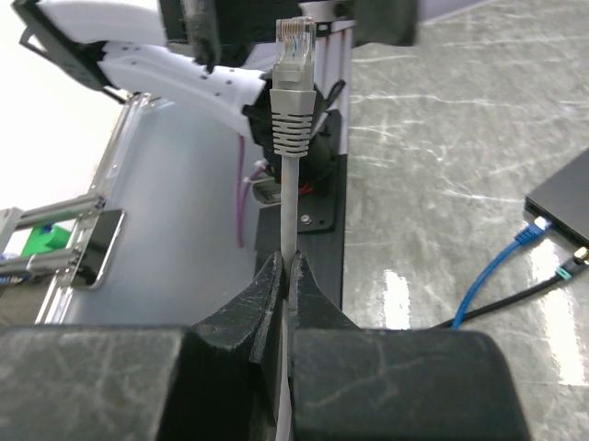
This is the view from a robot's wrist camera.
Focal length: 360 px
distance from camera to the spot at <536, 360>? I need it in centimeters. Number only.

30.3

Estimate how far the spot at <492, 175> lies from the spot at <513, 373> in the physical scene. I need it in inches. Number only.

8.0

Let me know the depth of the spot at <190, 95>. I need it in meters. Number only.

0.416

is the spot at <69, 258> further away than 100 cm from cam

No.

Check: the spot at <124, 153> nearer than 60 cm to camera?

No.

